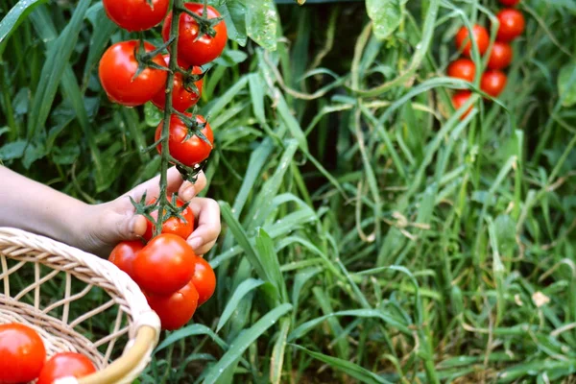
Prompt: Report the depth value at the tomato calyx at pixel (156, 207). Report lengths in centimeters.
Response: 73.1 cm

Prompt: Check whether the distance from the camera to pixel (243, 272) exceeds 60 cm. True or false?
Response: true

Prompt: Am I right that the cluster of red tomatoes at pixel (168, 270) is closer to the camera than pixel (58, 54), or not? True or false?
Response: true

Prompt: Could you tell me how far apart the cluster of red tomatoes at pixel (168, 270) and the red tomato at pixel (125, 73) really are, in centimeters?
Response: 13.8 cm

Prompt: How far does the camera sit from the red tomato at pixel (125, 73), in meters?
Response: 0.690 m

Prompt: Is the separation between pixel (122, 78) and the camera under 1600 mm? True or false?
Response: true

